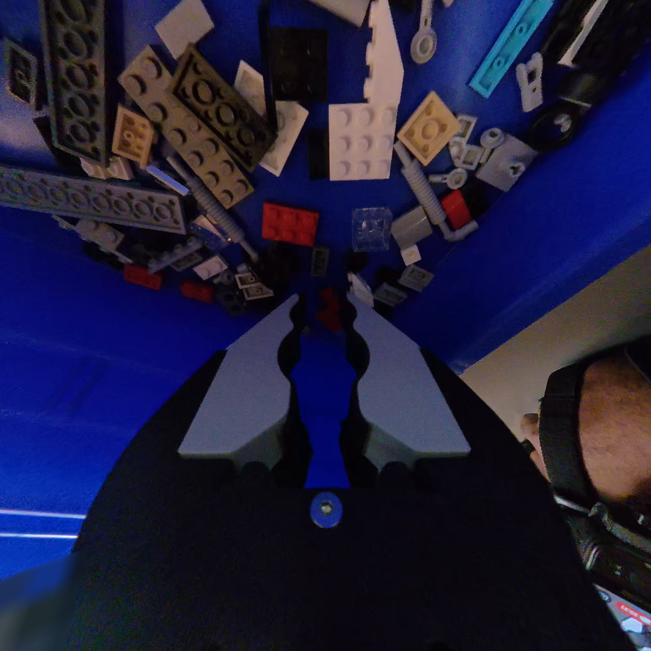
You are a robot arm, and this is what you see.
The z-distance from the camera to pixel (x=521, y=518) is 2.1 inches.
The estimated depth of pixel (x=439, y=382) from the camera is 3.2 inches.
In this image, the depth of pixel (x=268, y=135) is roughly 3.6 inches.
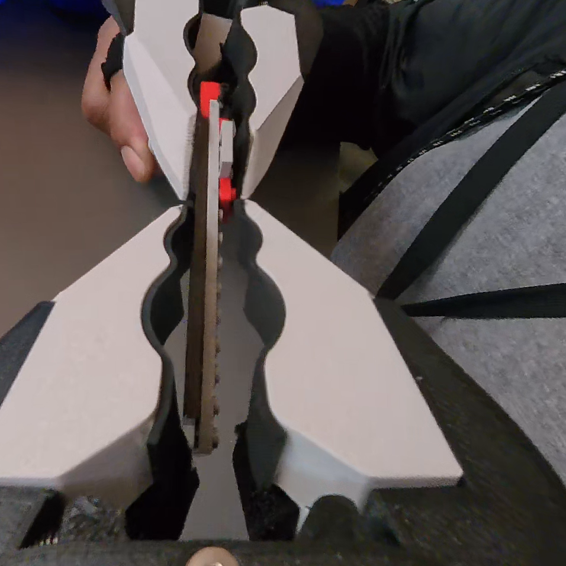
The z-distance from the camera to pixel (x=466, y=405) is 3.2 inches.
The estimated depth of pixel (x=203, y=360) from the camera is 4.9 inches.
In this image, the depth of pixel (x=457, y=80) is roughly 15.8 inches.
